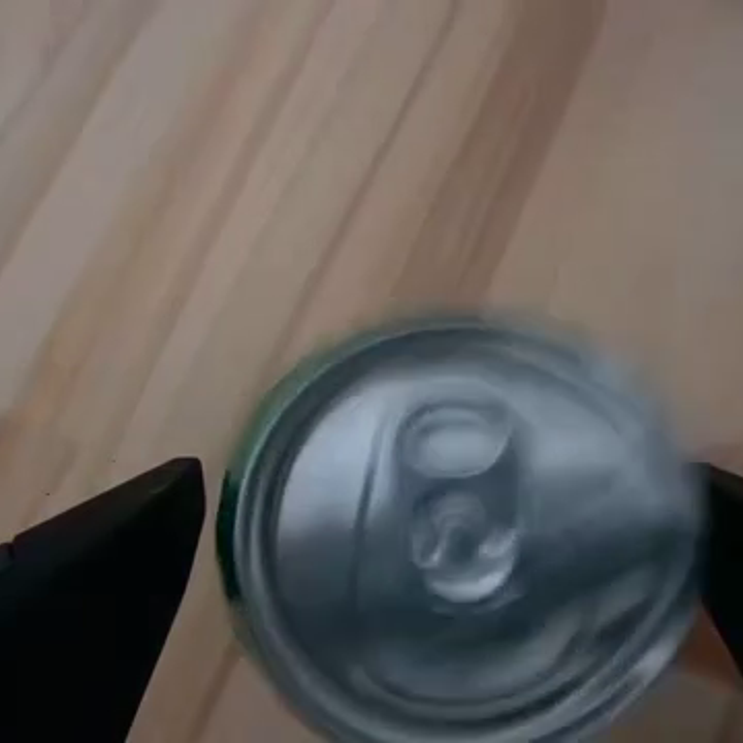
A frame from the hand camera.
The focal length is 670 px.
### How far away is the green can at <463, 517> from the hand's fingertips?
32 millimetres

